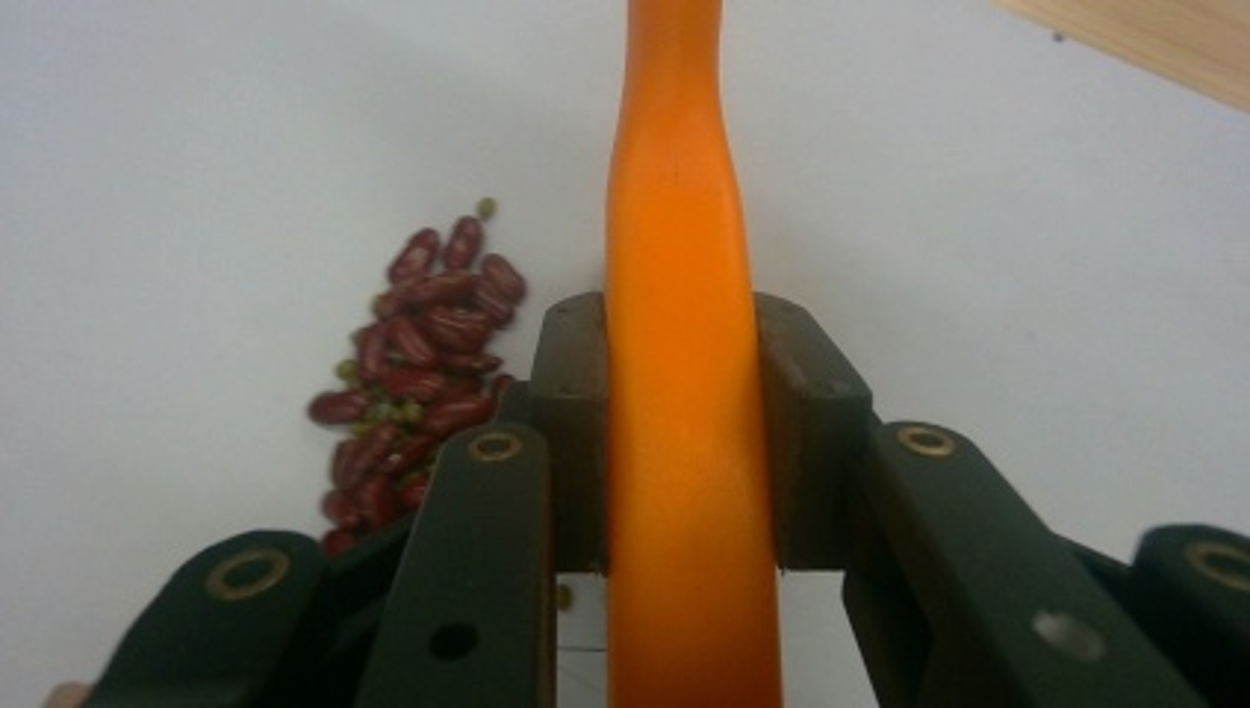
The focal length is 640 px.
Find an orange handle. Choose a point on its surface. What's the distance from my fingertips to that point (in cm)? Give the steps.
Where the fingertips would meet: at (674, 391), depth ≈ 11.2 cm
Orange handle: at (691, 582), depth ≈ 7.2 cm
Forward = object depth - fingertip depth = 7.2 - 11.2 = -4.0 cm
Right of the fingertips ≈ -0.1 cm
Down from the fingertips ≈ 1.9 cm
Total distance = sqrt(forward^2 + right^2 + down^2) = sqrt((-4.0)^2 + (-0.1)^2 + 1.9^2) = 4.4 cm
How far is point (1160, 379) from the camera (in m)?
0.181
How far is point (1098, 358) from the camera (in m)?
0.181
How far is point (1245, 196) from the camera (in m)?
0.207
